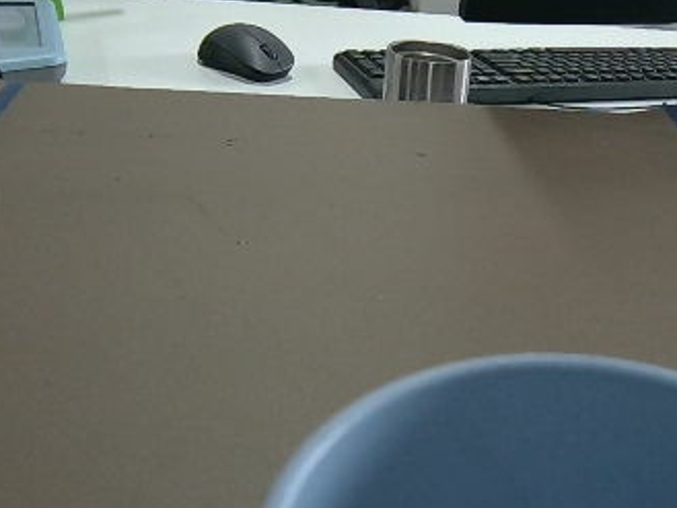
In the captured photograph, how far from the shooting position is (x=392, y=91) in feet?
2.09

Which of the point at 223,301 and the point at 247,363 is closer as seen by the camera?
the point at 247,363

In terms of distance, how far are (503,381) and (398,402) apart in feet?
0.07

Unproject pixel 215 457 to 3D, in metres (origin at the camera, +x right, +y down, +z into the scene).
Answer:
(-0.036, 0.060, 0.287)

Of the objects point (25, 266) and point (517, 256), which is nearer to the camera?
point (25, 266)

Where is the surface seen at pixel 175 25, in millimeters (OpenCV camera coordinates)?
(-182, -260, 1117)

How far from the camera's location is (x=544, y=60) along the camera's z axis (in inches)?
40.53

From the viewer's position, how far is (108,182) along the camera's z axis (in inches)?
18.19

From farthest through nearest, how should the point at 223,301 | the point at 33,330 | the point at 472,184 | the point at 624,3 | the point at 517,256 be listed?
the point at 624,3 > the point at 472,184 > the point at 517,256 > the point at 223,301 > the point at 33,330

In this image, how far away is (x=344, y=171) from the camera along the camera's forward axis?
49.1cm

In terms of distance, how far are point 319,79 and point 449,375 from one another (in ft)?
2.63

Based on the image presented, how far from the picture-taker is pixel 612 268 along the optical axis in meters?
0.41

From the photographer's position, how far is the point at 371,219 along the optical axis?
1.452 feet

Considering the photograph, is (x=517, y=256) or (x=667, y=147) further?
(x=667, y=147)

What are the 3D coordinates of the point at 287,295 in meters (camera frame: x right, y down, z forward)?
(-0.019, 0.016, 0.375)

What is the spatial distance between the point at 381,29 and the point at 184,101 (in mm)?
650

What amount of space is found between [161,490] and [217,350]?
0.07 metres

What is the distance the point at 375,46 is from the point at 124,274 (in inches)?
30.29

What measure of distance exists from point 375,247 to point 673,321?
0.13 meters

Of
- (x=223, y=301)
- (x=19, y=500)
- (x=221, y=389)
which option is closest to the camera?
(x=19, y=500)

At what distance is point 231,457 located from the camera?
287 mm

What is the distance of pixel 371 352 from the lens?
341mm

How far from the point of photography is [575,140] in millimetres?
554
